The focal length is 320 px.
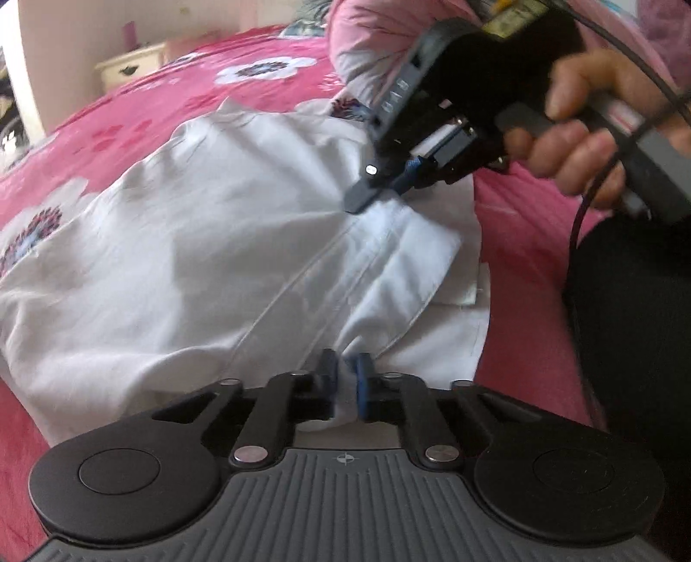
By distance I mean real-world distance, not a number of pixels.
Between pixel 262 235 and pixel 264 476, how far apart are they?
0.158m

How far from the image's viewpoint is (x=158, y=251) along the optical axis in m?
0.190

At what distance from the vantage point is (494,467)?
55 millimetres

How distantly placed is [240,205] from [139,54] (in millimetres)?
1433

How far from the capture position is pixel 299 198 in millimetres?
226

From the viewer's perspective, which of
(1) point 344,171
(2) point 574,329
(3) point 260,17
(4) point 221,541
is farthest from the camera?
(3) point 260,17

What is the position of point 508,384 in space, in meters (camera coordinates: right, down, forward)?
(0.090, 0.058, 0.163)

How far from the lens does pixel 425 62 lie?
12.4 cm

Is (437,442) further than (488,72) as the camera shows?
No

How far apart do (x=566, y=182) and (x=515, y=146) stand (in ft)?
0.123

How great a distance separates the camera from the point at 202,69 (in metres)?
0.637

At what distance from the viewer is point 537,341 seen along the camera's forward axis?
0.181 metres

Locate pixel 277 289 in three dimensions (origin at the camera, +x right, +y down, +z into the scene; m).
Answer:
(-0.039, 0.004, 0.171)

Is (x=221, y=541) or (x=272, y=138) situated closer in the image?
(x=221, y=541)

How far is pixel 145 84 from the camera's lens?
0.590 m

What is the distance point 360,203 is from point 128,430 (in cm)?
18.4

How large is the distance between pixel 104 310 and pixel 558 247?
343 millimetres

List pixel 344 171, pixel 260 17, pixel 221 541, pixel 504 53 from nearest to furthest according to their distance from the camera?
pixel 221 541, pixel 504 53, pixel 344 171, pixel 260 17

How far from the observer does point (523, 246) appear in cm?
23.1

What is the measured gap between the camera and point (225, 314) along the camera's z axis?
157 millimetres

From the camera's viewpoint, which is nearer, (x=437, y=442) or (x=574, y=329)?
(x=437, y=442)

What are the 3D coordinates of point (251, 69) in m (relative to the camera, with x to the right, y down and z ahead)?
(-0.222, -0.484, 0.594)

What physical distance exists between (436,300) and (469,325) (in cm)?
2.4
